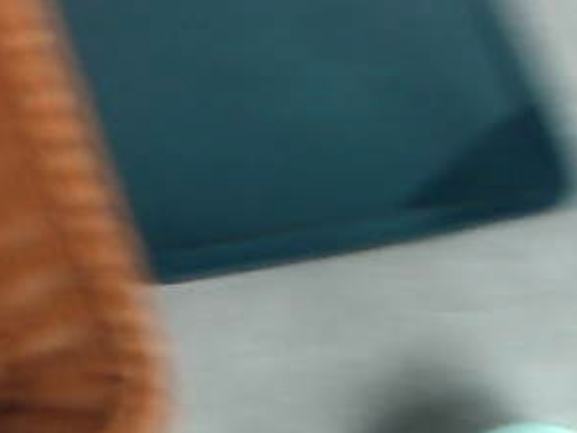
Checking point [199, 258] against point [0, 26], the one with less depth is point [0, 26].
The range from the camera to point [30, 8] is 29 cm.
The picture puts point [168, 309] at a depth of 33 cm.
From the lens, point [75, 367] is about 27 cm away.
In camera coordinates, point [193, 279] has a depth of 34 cm.
The distance between the camera and point [26, 326] comes out to 28 cm.
